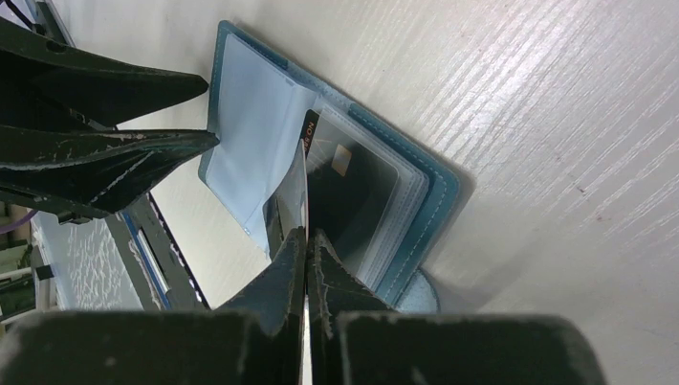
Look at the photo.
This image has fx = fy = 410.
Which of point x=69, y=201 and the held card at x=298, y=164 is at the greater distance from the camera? point x=69, y=201
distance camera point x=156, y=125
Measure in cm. 31.2
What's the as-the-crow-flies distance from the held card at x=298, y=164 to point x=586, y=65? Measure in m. 0.107
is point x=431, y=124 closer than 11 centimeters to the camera No.
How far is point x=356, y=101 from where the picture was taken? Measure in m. 0.171
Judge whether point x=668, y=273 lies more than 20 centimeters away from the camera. No.
